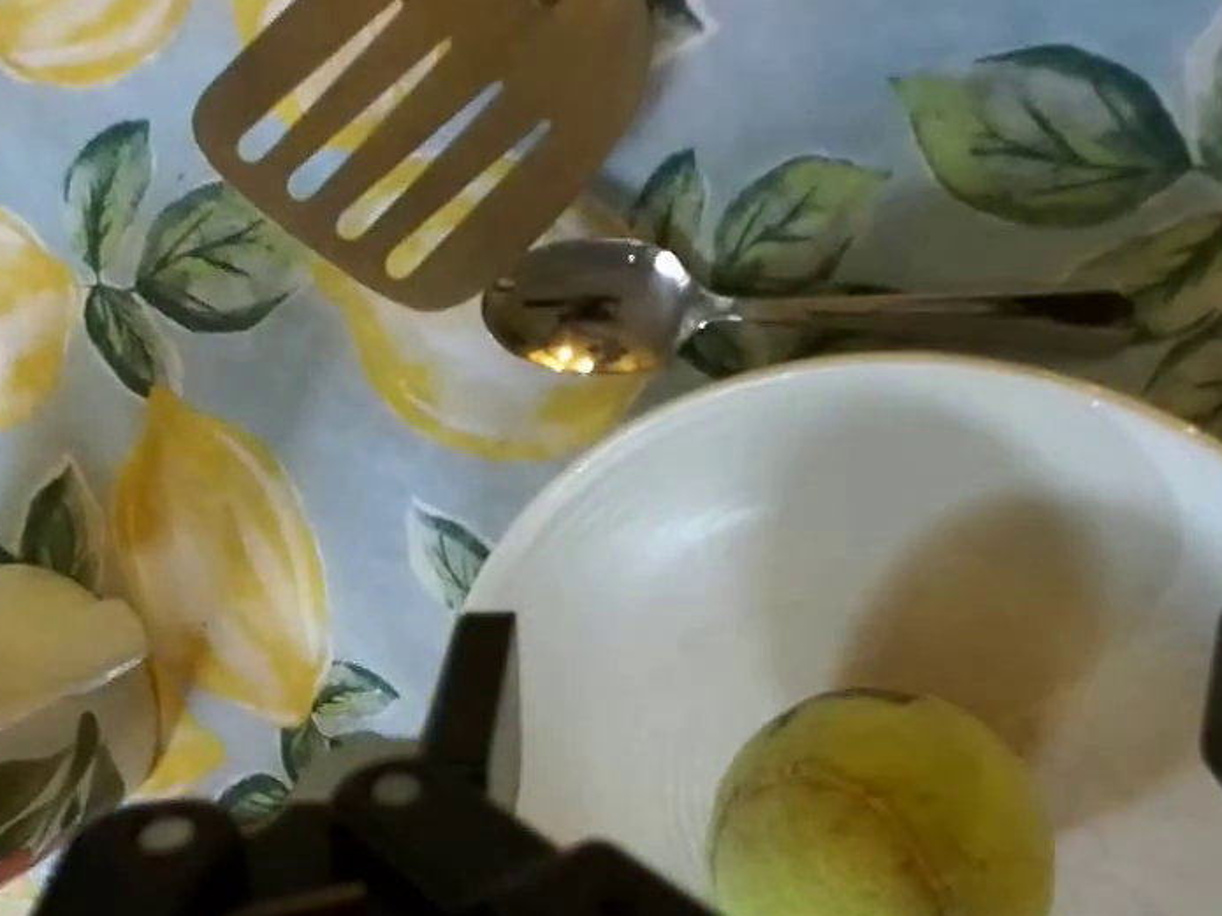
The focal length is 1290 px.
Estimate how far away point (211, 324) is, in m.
0.323
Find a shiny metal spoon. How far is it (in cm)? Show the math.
Position in the image: (600, 301)
Opposite edges: (482, 306), (1131, 306)
Span in pixels = 1131 - 482 = 649 px
Actual span ≈ 12.9 cm
Distance from the camera = focal length × actual span / span in pixels = 1290 × 12.9 / 649 = 25.6 cm
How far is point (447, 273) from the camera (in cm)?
26.8
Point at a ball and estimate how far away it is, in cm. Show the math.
Position in the image: (881, 834)
Opposite edges: (711, 829), (1039, 806)
Span in pixels = √((1039 - 711)² + (829 - 806)²) = 329 px
Actual span ≈ 6.1 cm
Distance from the camera = focal length × actual span / span in pixels = 1290 × 6.1 / 329 = 23.9 cm
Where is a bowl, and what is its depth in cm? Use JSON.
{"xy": [938, 526], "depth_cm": 26.1}
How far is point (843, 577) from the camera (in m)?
0.274
